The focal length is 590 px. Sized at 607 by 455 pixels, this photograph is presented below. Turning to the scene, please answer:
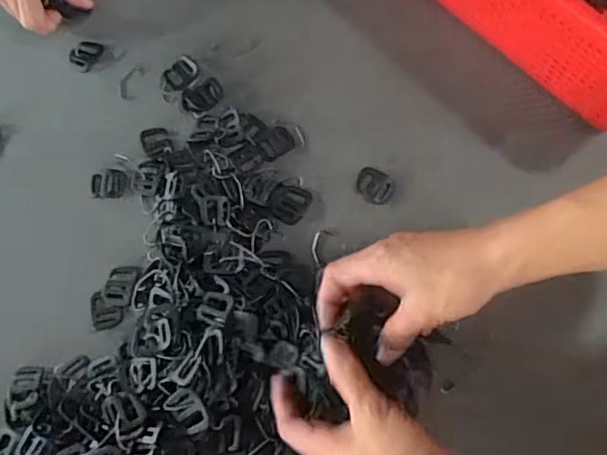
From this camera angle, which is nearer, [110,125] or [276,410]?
[276,410]

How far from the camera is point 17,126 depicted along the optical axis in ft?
1.753

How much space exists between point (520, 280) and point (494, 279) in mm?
15

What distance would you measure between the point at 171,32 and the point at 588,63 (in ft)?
1.204

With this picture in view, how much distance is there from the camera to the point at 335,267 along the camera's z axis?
1.287ft

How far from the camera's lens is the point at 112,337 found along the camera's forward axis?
0.464 meters

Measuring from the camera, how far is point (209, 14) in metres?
0.563

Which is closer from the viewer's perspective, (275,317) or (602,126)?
(275,317)

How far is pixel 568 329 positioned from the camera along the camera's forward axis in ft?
1.455

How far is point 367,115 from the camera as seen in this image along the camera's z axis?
0.527 metres

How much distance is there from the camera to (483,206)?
0.495 m

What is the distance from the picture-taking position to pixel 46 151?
52.9 cm

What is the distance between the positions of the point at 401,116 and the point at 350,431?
284 millimetres

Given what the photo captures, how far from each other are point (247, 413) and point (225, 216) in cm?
15.7

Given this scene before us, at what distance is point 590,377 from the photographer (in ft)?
1.445

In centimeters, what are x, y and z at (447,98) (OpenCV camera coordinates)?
(12.9, -11.5, 52.8)

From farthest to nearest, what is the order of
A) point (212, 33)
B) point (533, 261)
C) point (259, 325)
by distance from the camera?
point (212, 33), point (259, 325), point (533, 261)

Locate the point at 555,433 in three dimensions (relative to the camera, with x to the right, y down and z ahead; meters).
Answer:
(0.186, 0.152, 0.434)

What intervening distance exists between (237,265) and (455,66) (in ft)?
0.882

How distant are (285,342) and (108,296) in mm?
152

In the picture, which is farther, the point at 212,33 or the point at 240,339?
the point at 212,33

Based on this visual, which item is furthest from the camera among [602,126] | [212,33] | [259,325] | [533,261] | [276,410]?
[212,33]

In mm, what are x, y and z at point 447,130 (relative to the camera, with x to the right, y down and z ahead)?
(127, -85, 519)
